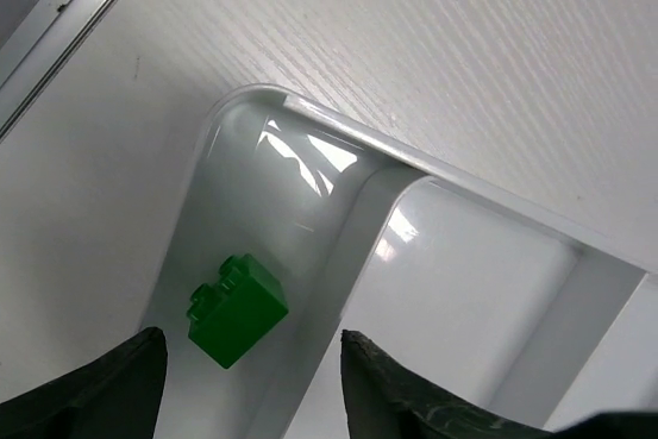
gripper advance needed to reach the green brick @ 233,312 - 1.2 cm
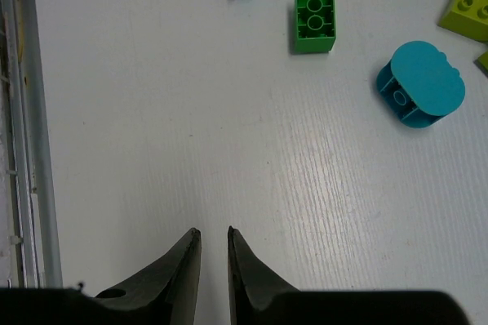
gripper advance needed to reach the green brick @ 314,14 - 20.7 cm
